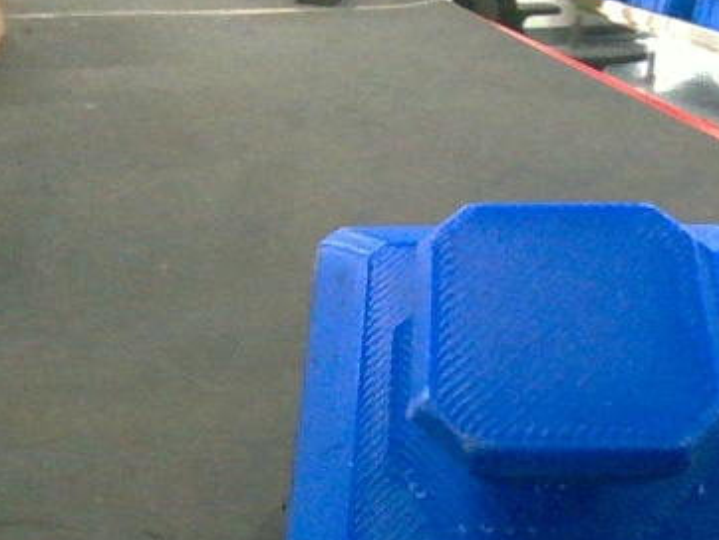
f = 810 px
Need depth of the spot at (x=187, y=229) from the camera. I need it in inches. 26.5in.
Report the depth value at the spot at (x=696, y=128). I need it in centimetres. 92.3cm.
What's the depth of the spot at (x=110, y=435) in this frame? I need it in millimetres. 442mm.
